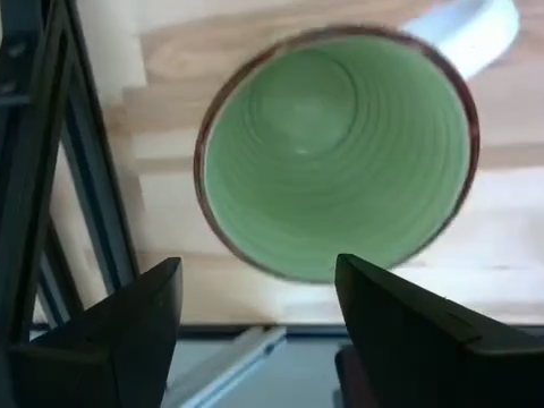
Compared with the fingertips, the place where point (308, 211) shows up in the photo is higher.
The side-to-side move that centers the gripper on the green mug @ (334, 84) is 0.050 m right.
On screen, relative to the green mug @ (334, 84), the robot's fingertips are lower.
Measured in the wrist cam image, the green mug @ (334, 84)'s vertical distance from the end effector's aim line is 0.050 m up.
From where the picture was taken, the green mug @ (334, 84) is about 0.201 m away.
